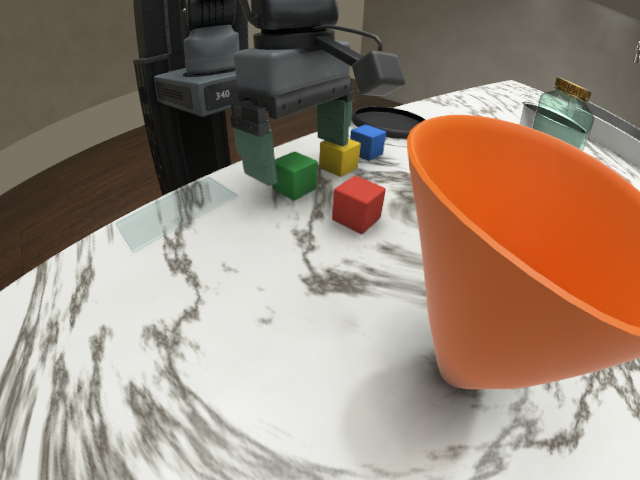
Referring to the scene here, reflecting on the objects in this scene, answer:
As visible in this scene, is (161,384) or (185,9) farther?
(185,9)

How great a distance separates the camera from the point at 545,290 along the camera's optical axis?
0.050 meters

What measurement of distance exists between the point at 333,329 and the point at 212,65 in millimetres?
664

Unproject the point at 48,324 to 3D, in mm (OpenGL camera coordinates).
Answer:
(-214, -67, -171)

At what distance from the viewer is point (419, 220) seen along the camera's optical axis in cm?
9.7

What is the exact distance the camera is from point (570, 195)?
128mm

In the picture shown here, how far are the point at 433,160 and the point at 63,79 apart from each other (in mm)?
6251

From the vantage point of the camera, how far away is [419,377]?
0.167 m

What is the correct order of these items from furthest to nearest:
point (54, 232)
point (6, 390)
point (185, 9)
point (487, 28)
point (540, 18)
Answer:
point (487, 28)
point (540, 18)
point (54, 232)
point (185, 9)
point (6, 390)

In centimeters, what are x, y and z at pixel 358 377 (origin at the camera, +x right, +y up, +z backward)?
(2.3, -8.0, -16.7)

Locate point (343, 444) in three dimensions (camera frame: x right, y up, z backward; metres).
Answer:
(0.012, -0.107, -0.136)

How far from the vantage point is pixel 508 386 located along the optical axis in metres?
0.100

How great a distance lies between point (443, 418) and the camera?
146 millimetres

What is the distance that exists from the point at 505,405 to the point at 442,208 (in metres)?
0.159

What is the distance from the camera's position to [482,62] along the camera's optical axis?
9.144ft

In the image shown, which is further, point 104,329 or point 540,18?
point 540,18

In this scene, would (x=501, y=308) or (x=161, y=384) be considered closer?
(x=501, y=308)

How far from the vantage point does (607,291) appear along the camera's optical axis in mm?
102

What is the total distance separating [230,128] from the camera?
9.328 ft

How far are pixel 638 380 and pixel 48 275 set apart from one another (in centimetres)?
53.0

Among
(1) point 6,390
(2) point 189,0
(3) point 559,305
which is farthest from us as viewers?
(2) point 189,0

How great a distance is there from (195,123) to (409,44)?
354.2cm

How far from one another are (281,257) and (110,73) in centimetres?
625.8
